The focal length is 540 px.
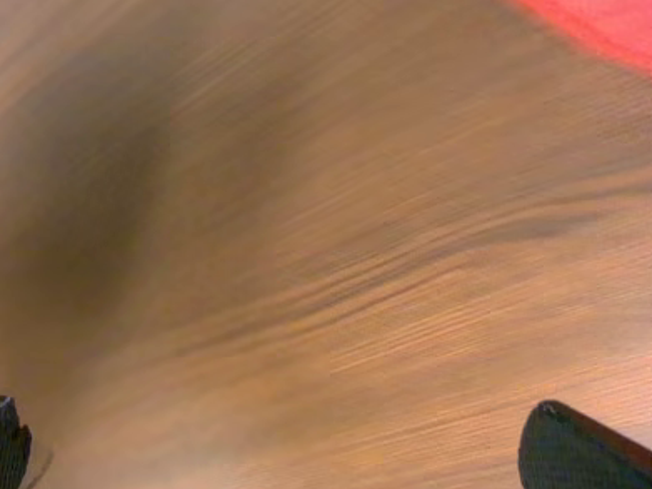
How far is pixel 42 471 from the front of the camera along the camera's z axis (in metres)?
0.414

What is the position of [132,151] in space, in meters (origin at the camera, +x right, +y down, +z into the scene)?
(-0.145, -0.070, 0.391)

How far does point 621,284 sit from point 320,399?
173 mm

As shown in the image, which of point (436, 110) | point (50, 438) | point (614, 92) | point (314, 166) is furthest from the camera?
point (50, 438)

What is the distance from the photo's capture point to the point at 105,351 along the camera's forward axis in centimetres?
39.4

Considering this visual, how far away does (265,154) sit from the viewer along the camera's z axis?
35.1 centimetres

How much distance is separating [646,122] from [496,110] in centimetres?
6.9

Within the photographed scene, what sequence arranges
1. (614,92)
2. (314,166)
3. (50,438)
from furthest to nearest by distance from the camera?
(50,438) > (314,166) > (614,92)

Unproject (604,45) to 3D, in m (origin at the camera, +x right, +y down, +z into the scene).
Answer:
(0.137, -0.099, 0.279)

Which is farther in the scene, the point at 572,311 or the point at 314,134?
the point at 314,134

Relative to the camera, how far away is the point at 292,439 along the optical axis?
1.109 feet

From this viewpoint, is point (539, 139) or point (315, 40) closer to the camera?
point (539, 139)

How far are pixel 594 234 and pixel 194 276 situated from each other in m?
0.241

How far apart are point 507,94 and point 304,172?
0.406 feet

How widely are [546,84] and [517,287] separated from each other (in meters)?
0.108

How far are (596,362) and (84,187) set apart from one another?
0.361m

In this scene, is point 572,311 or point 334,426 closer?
point 572,311

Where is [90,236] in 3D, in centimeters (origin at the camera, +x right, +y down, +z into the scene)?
(-18.2, -0.6, 40.3)

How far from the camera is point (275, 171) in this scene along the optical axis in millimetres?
347

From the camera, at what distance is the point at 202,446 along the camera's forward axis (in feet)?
1.185

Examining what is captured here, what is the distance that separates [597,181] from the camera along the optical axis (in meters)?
0.283

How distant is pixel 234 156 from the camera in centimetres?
35.9

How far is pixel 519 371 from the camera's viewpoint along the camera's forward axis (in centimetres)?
29.4
